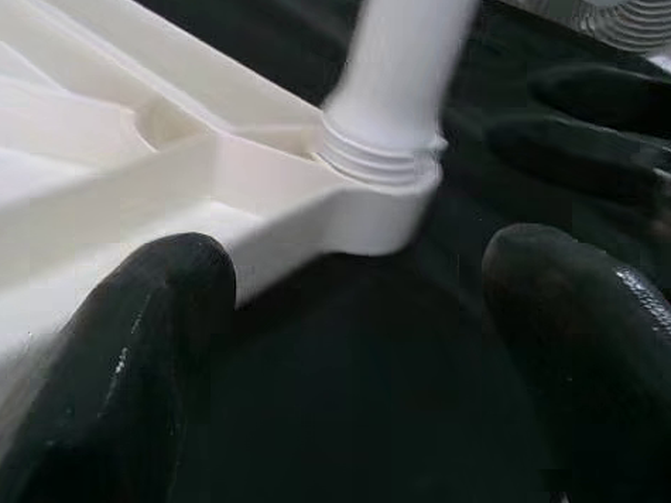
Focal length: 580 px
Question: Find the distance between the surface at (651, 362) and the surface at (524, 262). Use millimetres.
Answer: Somewhere around 28 mm.

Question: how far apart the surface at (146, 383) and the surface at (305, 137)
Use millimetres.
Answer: Approximately 175 mm.

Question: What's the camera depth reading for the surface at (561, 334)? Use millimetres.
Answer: Its depth is about 79 mm.

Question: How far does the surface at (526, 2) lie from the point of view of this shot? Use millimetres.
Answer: It's roughly 606 mm from the lens.

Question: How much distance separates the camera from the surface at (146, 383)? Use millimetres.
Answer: Estimated at 62 mm.

